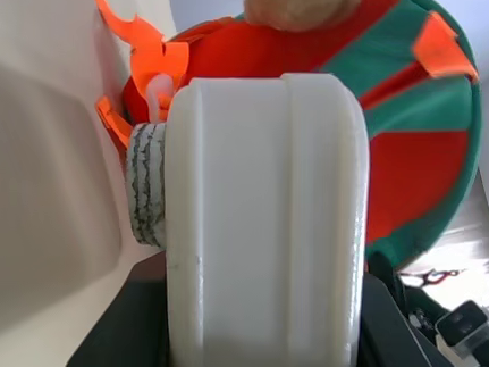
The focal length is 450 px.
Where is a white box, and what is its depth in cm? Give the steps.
Location: (266, 250)
Opposite edges: (168, 292), (361, 292)
Span in pixels = 361 - 168 = 193 px
Actual span ≈ 2.7 cm
Depth = focal length · actual span / span in pixels = 450 · 2.7 / 193 = 6.3 cm
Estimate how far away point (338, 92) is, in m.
0.07
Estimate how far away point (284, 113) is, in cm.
6.4
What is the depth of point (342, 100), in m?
0.06
